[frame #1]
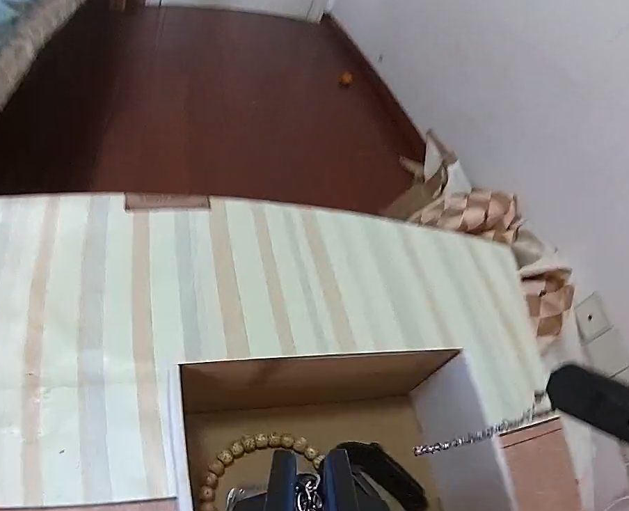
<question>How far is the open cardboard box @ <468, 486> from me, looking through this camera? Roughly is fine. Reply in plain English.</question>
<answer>It's roughly 9 in from the lens.</answer>
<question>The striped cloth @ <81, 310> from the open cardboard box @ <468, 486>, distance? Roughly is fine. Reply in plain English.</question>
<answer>About 11 in apart.</answer>
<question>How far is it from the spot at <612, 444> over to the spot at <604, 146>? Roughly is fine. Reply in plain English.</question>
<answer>Straight line: 24 in.</answer>
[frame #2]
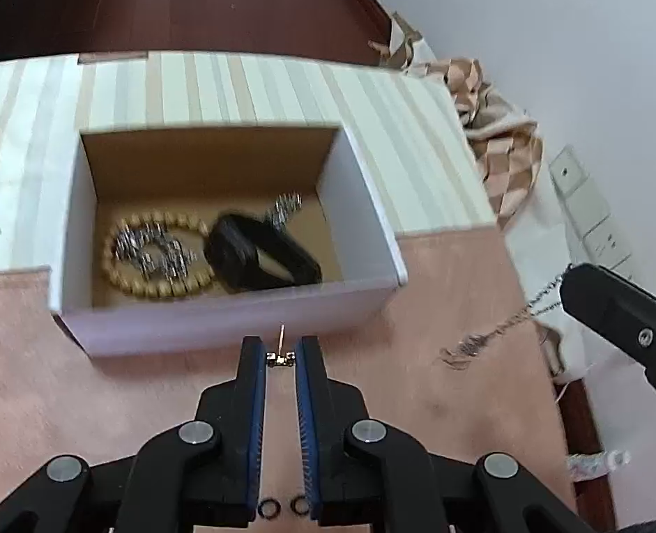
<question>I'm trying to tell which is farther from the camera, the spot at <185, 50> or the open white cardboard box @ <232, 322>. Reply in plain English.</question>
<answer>Probably the spot at <185, 50>.</answer>
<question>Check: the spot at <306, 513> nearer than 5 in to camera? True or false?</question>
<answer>false</answer>
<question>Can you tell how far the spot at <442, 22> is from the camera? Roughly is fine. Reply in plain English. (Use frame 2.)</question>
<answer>The camera is 42 in from the spot at <442, 22>.</answer>
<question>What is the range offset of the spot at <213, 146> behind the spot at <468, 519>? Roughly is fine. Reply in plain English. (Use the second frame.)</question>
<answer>Just about 7 in.</answer>
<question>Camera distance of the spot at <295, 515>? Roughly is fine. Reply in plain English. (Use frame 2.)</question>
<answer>Estimated at 9 in.</answer>
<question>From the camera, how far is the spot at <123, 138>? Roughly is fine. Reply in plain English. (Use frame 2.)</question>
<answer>Depth: 9 in.</answer>
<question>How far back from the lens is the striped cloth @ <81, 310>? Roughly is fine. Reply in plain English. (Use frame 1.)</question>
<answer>10 in from the camera.</answer>
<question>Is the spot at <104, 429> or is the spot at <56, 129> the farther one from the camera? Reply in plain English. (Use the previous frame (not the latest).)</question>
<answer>It's the spot at <56, 129>.</answer>
